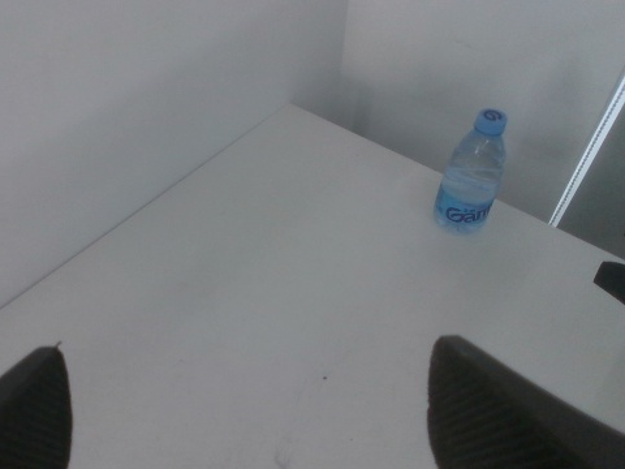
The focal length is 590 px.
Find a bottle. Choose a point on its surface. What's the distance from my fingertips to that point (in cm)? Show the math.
Where the fingertips would meet: at (252, 379), depth: about 11.9 cm
Bottle: at (472, 176), depth: about 66.9 cm
Forward = object depth - fingertip depth = 66.9 - 11.9 = 55.0 cm
Right of the fingertips: about 26.5 cm
Down from the fingertips: about -9.8 cm
Straight-line distance = sqrt(forward^2 + right^2 + down^2) = sqrt(55.0^2 + 26.5^2 + (-9.8)^2) = 61.8 cm
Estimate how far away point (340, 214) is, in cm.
78.5
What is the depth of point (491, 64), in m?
0.842
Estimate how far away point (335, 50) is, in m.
0.986
